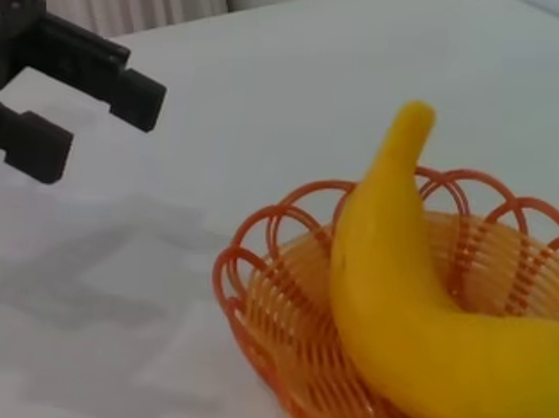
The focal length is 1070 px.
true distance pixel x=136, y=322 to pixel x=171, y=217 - 3.4 inches
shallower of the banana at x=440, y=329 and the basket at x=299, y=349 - the banana
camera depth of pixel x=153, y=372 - 15.9 inches
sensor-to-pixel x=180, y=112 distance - 24.6 inches
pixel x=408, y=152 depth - 14.6 inches
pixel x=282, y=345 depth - 14.4 inches
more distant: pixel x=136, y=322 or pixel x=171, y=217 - pixel x=171, y=217
